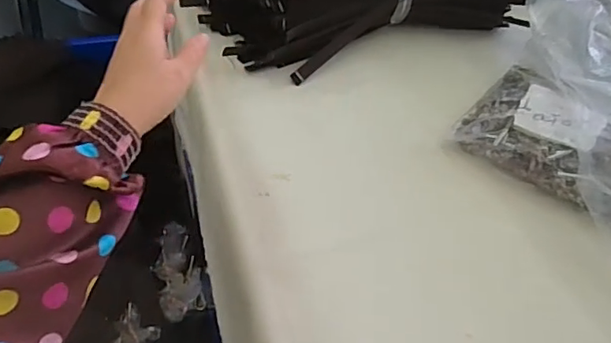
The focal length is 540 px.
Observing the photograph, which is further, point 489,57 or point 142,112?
point 489,57

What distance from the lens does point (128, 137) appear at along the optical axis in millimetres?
365

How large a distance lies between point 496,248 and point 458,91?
222 millimetres

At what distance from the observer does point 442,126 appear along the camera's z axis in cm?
60.4

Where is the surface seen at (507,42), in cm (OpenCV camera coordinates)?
(27.0, -17.6, 73.2)

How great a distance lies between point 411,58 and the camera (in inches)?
27.29

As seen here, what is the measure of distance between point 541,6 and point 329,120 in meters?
0.30

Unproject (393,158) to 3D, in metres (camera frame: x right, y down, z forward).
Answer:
(0.090, -0.016, 0.570)

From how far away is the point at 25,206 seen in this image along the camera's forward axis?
12.96 inches

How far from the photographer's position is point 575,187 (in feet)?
1.71

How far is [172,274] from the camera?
857mm

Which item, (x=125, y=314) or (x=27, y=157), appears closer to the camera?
(x=27, y=157)

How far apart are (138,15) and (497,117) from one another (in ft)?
1.21

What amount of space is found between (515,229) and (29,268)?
404mm

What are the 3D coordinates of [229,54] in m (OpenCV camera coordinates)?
(-0.091, -0.141, 0.625)

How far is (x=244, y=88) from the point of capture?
60.3 centimetres

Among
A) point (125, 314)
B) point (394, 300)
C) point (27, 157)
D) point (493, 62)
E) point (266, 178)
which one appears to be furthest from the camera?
point (125, 314)

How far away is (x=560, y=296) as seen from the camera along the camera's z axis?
479mm

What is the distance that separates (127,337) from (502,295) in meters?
0.50

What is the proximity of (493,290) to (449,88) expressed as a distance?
0.27 metres

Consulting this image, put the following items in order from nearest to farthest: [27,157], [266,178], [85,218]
[27,157] → [85,218] → [266,178]

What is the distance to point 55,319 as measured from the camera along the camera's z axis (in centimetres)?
34.2

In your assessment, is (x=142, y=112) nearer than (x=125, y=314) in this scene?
Yes
